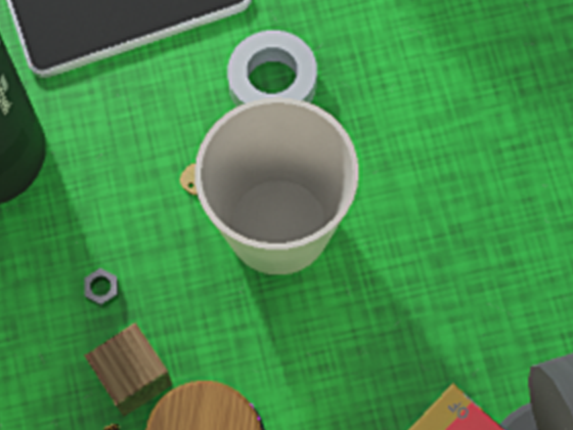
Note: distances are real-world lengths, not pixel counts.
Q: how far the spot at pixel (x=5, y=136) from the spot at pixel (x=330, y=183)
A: 18.9 centimetres
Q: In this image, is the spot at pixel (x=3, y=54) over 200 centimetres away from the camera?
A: no
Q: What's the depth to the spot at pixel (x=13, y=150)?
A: 76.1 centimetres
